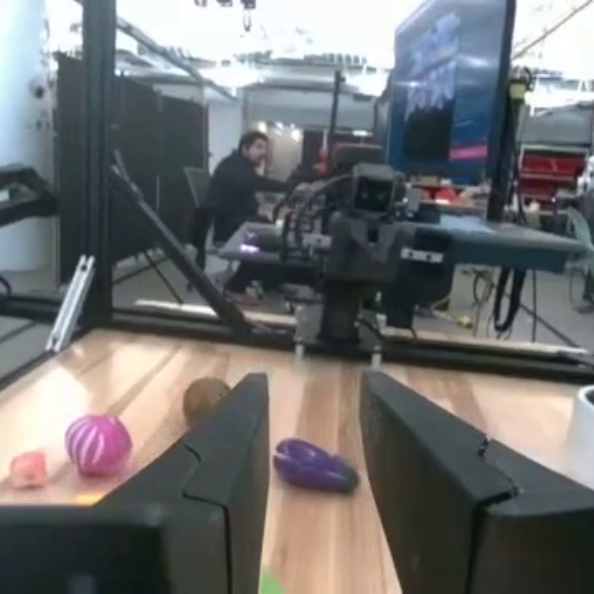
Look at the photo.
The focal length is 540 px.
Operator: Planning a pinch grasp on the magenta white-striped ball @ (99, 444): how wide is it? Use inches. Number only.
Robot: 2.0
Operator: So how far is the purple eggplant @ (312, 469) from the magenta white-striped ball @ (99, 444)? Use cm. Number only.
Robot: 17.1
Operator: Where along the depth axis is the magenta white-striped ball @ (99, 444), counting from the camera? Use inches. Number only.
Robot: 16.5
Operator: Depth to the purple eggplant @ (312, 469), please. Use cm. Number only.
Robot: 43.7
